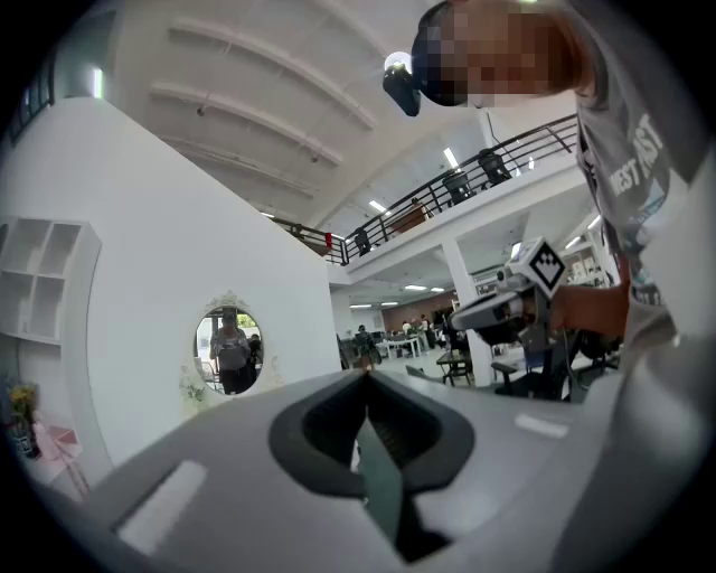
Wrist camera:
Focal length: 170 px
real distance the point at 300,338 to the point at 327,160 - 4.88 m.
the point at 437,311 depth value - 6.23 m.
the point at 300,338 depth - 1.32 m.
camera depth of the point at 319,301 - 1.60 m.
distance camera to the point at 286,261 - 1.43 m.
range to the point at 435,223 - 2.73 m.
